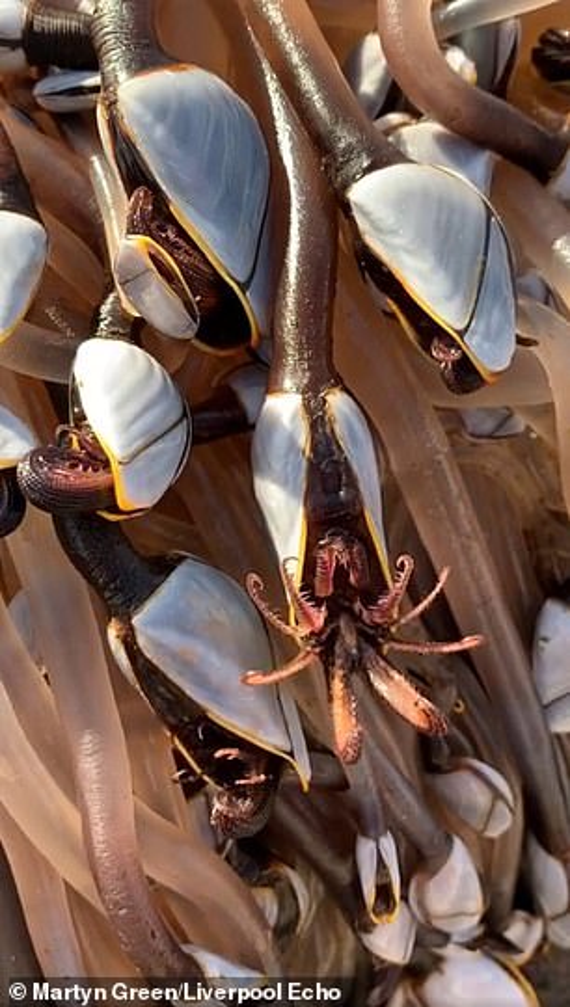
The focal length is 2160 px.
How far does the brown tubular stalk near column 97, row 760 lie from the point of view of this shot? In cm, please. 30.8
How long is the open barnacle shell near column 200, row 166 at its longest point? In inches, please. 1.5
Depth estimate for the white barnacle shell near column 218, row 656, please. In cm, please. 29.4
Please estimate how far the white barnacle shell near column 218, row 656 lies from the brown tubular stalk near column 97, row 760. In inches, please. 1.1
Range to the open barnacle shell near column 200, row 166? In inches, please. 11.2
